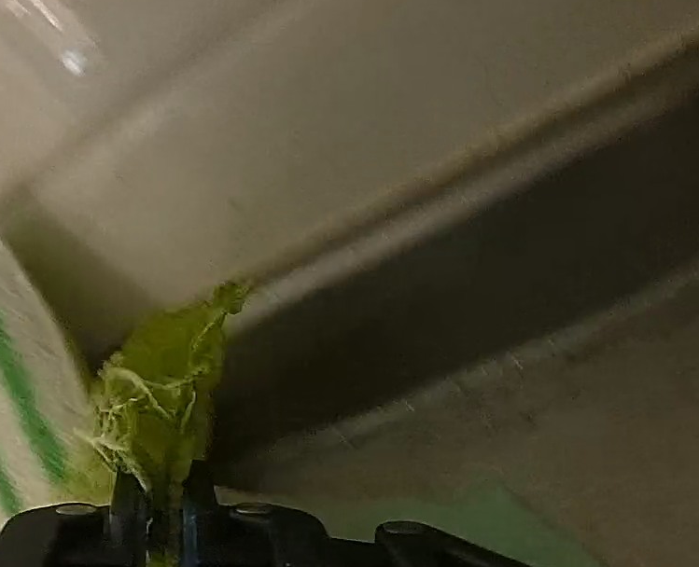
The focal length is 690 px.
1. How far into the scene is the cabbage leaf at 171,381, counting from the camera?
Roughly 0.132 metres.
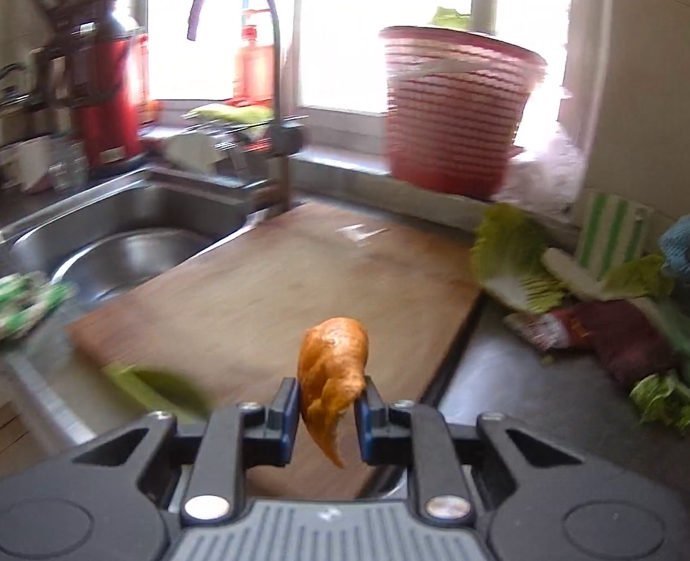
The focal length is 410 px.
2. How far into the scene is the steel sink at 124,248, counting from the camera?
Roughly 0.626 metres.
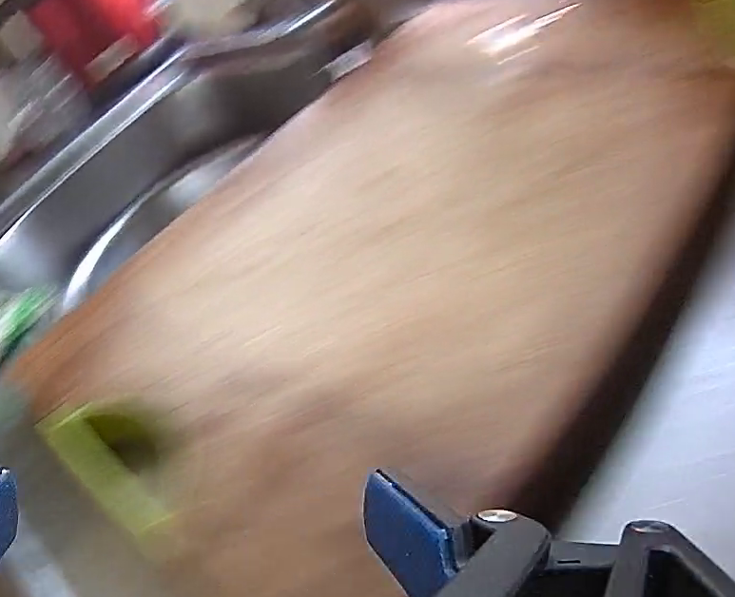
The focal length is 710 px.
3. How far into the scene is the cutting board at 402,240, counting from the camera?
Roughly 0.261 metres.
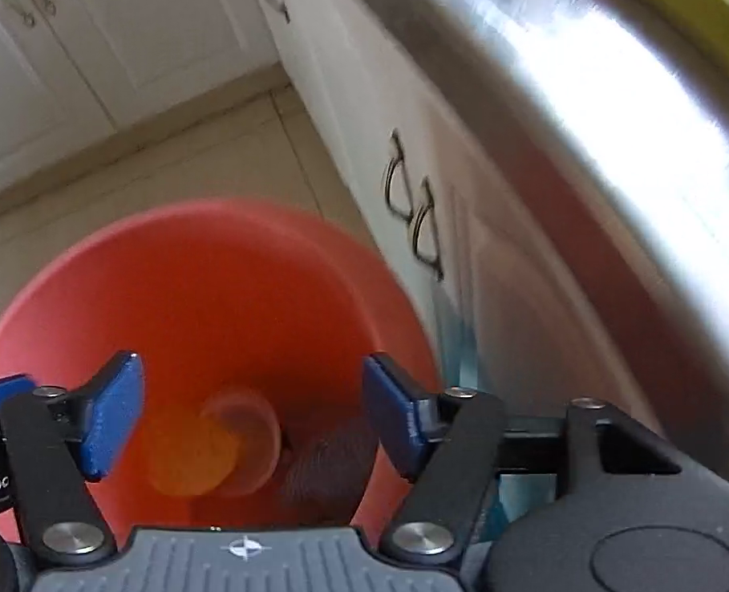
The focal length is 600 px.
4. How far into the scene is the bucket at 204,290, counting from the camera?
Roughly 0.311 metres.
